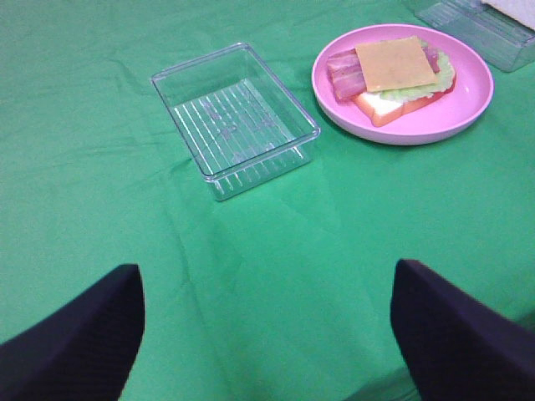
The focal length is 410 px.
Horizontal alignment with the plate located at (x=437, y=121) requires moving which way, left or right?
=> Right.
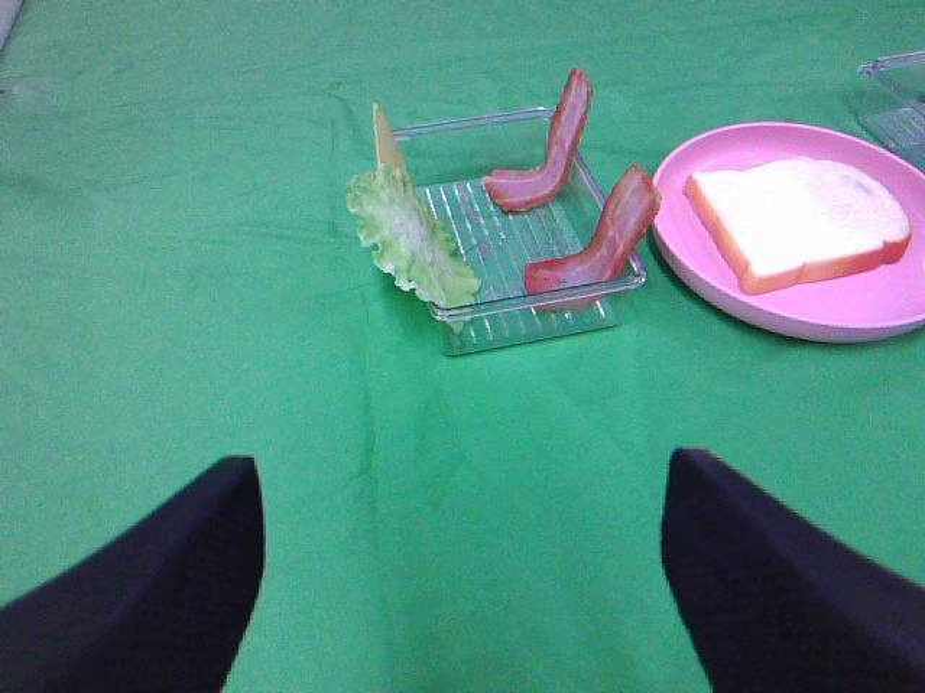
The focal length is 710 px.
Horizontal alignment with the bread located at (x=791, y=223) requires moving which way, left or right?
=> Right.
